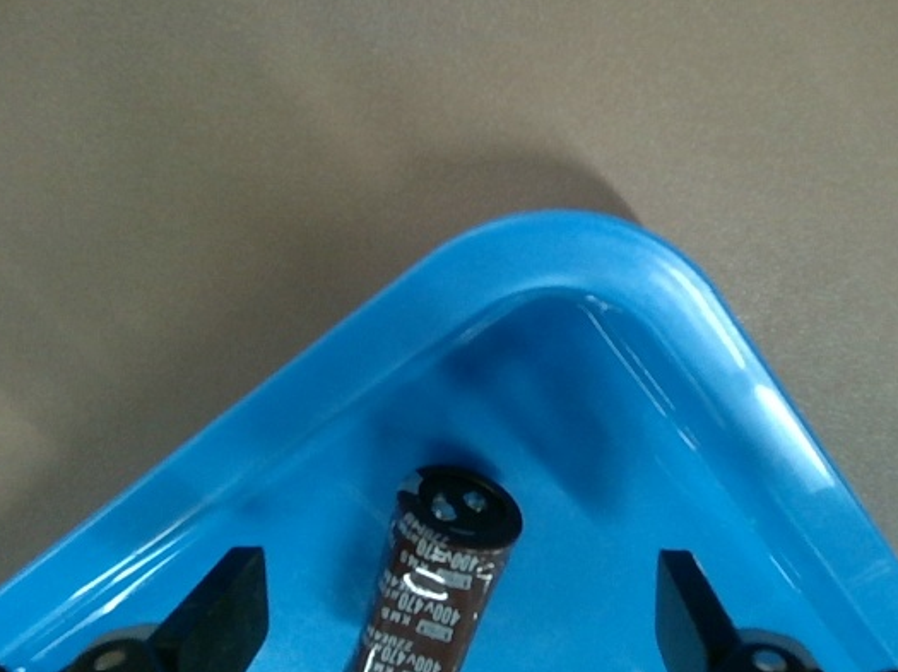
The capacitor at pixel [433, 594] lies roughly 22 millimeters from the fingertips.
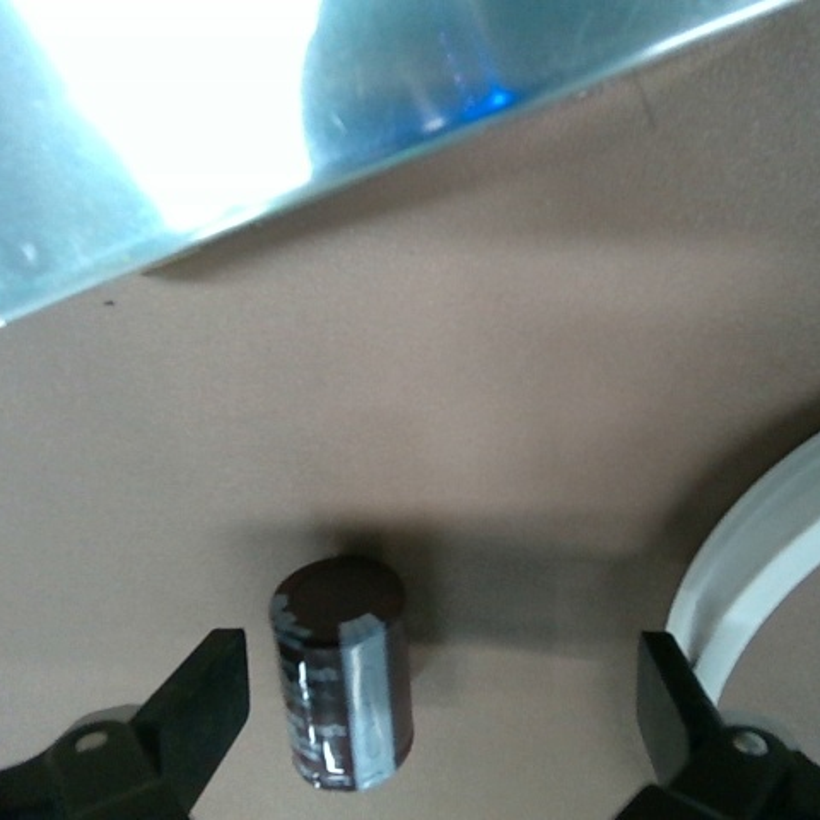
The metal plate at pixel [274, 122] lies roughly 129 millimeters from the fingertips.
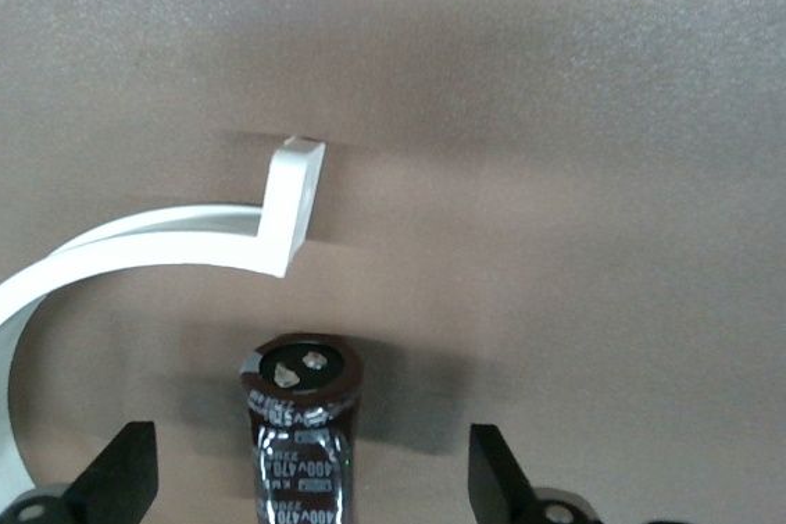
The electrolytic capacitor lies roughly 41 millimeters from the fingertips.
